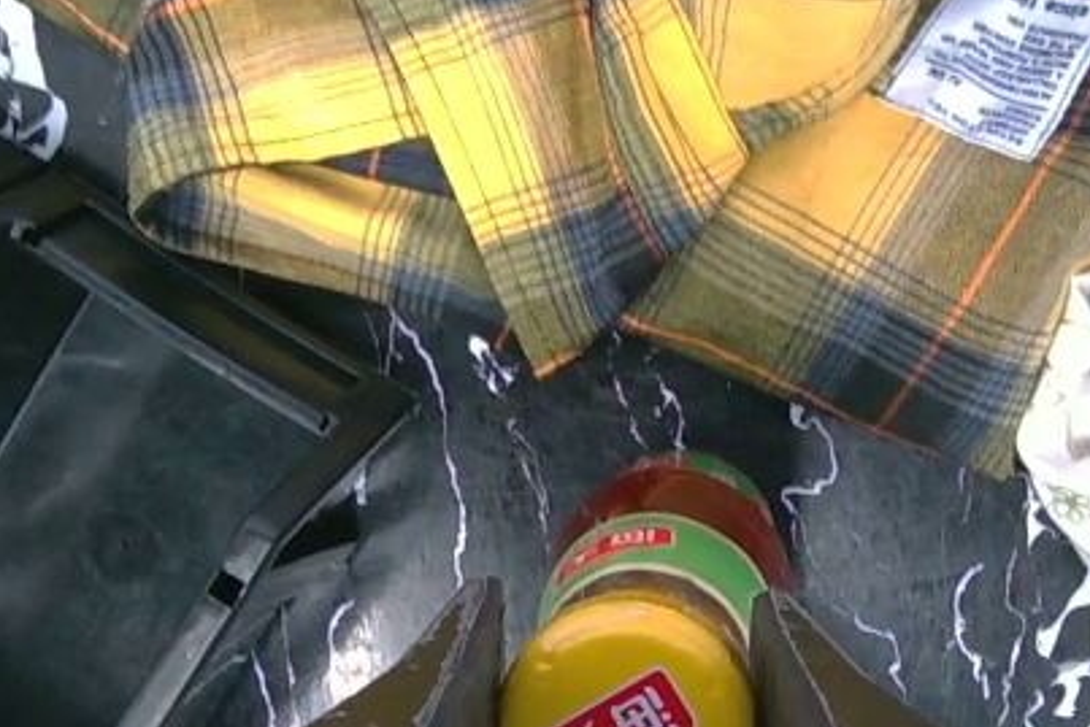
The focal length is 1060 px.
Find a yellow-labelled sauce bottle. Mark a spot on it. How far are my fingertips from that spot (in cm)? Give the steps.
Where the fingertips would meet: at (636, 617), depth: about 14.9 cm
Yellow-labelled sauce bottle: at (628, 695), depth: about 12.4 cm
Forward = object depth - fingertip depth = 12.4 - 14.9 = -2.5 cm
Right of the fingertips: about -0.1 cm
Down from the fingertips: about 0.6 cm
Straight-line distance = sqrt(forward^2 + right^2 + down^2) = sqrt((-2.5)^2 + (-0.1)^2 + 0.6^2) = 2.6 cm
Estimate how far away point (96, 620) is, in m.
0.33
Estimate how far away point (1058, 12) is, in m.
0.26
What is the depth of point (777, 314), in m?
0.28
